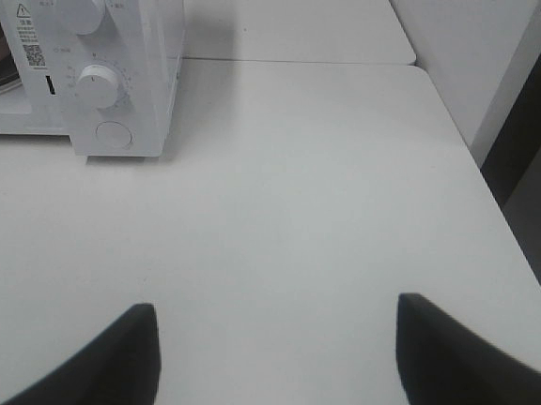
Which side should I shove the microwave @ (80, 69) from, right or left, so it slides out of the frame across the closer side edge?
right
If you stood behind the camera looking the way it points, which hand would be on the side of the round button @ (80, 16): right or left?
left
